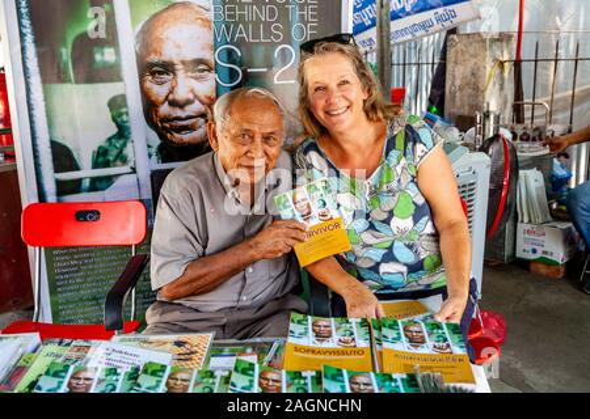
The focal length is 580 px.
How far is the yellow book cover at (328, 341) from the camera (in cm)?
135.0
